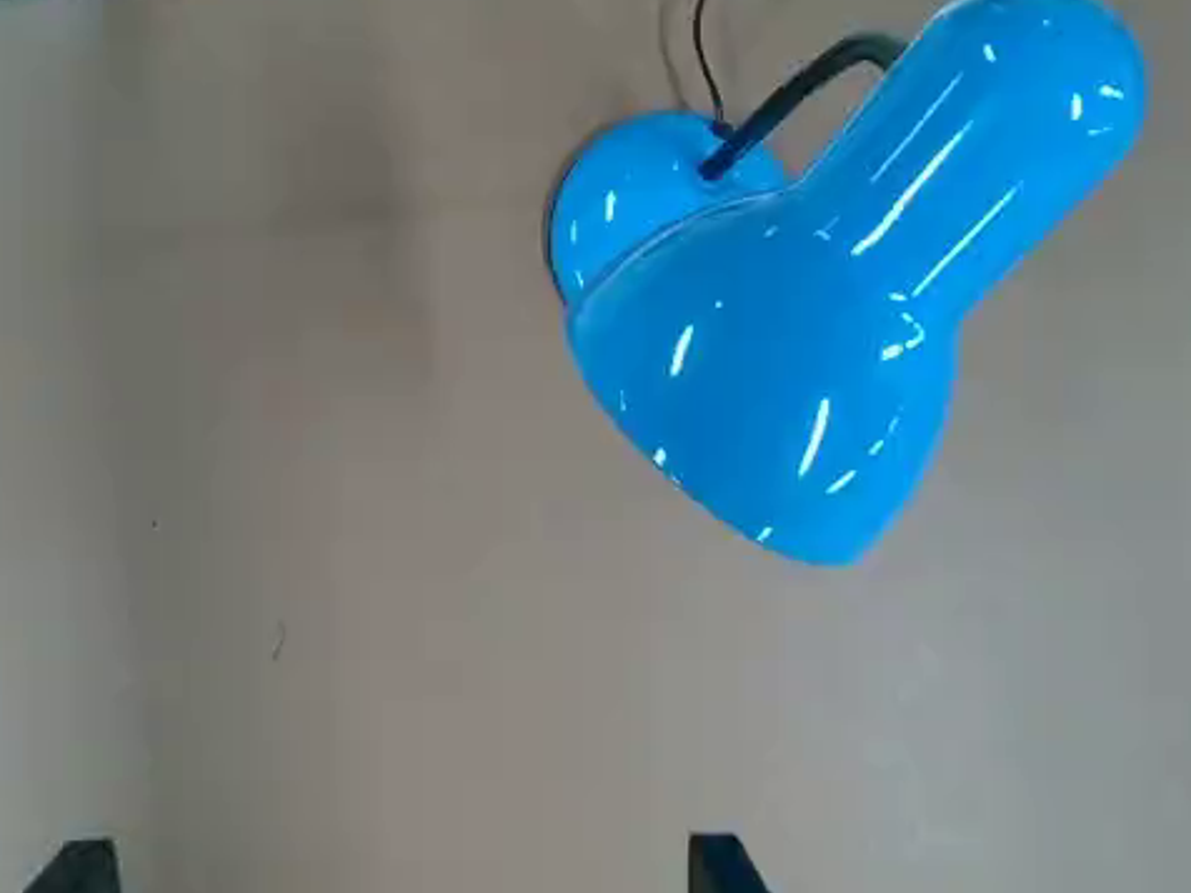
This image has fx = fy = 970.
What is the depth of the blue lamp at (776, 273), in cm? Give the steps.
Real size ≈ 12.0 cm
Edges: (656, 463), (943, 11)
Apparent size = √((943 - 656)² + (463 - 11)²) = 535 px
Depth = focal length · real size / apparent size = 970 · 12.0 / 535 = 21.8 cm
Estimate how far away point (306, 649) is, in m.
0.556
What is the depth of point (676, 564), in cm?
55.6
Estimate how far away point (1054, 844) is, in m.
0.562
